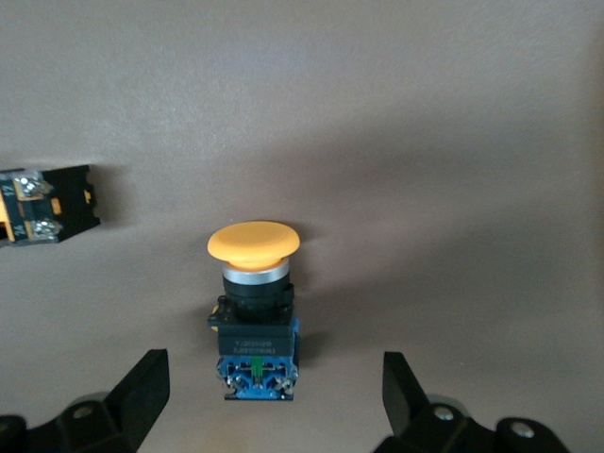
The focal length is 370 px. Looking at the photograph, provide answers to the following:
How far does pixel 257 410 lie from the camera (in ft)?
0.661

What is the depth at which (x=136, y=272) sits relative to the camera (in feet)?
0.598

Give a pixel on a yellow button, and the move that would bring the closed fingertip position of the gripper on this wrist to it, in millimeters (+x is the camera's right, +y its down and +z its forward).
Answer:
(254, 307), offset (-11, -26, -8)

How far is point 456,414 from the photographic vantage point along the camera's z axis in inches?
4.04

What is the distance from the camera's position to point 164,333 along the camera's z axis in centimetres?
19.0

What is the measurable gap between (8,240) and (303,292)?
0.126 metres

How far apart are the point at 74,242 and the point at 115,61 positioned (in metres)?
0.088

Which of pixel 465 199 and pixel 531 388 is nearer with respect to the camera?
pixel 465 199

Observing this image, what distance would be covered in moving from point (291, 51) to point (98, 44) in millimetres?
84

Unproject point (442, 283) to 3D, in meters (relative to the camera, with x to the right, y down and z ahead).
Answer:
(0.069, 0.028, 0.181)

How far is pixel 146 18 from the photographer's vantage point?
154 mm

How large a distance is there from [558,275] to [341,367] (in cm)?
11.9

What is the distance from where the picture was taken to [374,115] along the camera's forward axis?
0.162 metres

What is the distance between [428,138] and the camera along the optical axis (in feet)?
0.539

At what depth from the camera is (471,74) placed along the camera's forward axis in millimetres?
157

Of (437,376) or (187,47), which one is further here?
(437,376)

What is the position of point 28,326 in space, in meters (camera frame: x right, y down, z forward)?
(-0.145, 0.052, 0.191)
